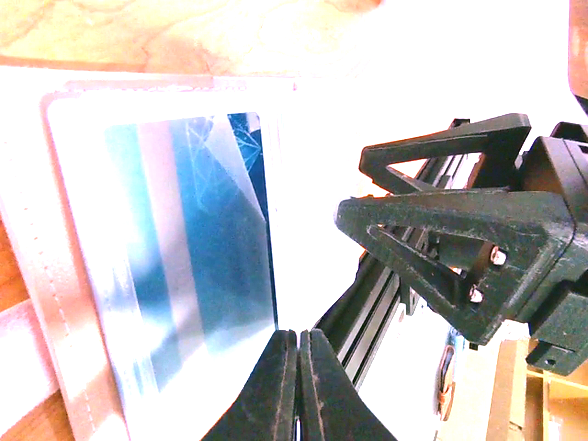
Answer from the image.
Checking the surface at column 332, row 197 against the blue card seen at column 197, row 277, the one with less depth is the blue card seen at column 197, row 277.
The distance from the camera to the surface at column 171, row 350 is 4 inches.
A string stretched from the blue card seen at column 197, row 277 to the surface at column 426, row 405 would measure 21 inches.
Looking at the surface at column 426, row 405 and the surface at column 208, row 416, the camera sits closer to the surface at column 208, row 416.
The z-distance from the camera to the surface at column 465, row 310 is 6 inches.
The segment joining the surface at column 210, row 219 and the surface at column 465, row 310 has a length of 4 inches.
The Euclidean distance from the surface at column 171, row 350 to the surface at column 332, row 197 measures 4 inches.
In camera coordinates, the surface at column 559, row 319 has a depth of 5 inches.
